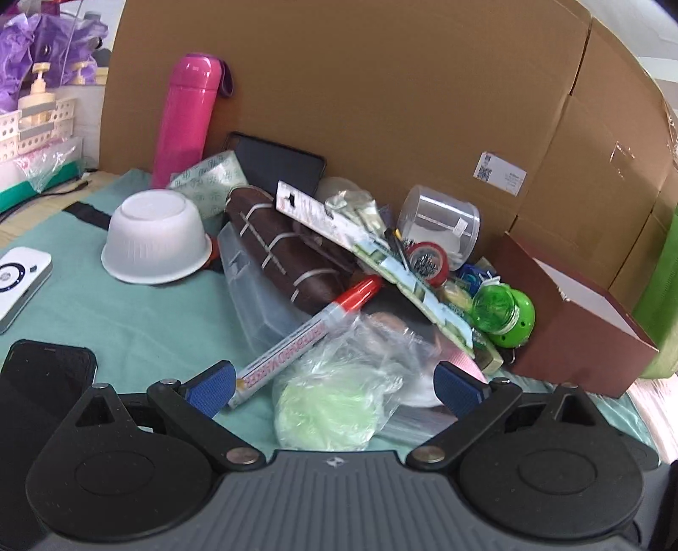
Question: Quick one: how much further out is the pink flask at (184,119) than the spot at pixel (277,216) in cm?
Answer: Estimated 5.3 centimeters.

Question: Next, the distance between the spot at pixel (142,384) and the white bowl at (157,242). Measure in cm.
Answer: My estimate is 11.9 centimeters.

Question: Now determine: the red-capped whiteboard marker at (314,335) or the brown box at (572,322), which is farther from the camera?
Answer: My answer is the brown box.

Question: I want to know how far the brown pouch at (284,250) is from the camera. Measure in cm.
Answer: Maybe 23.6 centimeters.

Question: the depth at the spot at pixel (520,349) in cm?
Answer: I'd say 29.5 centimeters.

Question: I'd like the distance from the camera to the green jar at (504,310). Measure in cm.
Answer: Close to 25.7 centimeters.

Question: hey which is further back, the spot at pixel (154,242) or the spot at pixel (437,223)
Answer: The spot at pixel (437,223) is further away.

